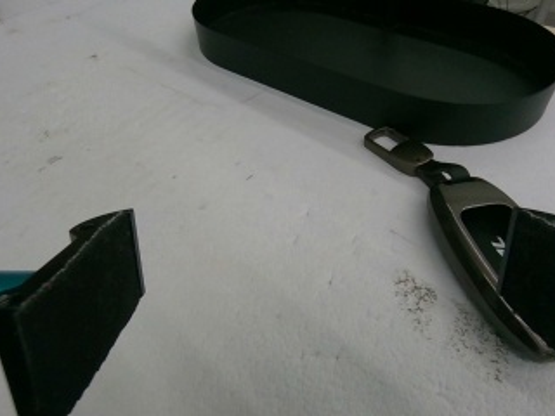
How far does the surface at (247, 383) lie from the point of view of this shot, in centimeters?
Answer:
14cm
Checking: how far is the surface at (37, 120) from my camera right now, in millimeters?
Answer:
267mm
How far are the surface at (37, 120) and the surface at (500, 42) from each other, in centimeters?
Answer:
35cm
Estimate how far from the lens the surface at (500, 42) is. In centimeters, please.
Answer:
29cm
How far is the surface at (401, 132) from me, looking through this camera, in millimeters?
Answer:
232mm
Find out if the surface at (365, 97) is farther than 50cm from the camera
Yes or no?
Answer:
no
